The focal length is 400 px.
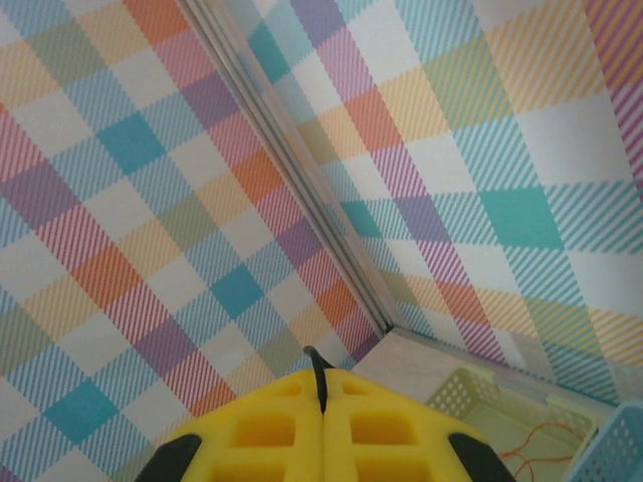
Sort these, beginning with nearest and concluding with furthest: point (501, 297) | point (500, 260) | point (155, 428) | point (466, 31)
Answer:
point (466, 31), point (500, 260), point (501, 297), point (155, 428)

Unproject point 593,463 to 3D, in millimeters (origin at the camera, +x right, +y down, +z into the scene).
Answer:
(299, 240, 424)

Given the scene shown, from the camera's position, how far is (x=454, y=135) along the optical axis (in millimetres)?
488

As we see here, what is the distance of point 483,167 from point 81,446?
31.75 inches

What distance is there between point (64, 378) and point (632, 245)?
847mm

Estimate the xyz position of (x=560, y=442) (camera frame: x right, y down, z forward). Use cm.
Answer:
(32.3, 26.6, 51.9)

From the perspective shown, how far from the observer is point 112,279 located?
0.71 meters

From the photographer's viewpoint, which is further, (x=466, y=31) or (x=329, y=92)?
(x=329, y=92)

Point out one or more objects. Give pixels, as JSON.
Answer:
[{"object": "thin black cable", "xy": [319, 367]}]

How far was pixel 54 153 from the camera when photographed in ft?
2.18

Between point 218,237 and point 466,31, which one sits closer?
point 466,31

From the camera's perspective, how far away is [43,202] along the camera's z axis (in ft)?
2.17

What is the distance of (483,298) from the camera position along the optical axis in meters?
0.64

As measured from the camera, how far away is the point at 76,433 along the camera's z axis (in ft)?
2.28

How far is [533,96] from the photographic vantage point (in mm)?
384

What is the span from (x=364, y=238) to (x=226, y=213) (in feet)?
0.95

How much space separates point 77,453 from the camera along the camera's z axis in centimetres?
69.8

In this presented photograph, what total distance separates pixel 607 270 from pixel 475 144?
0.20m
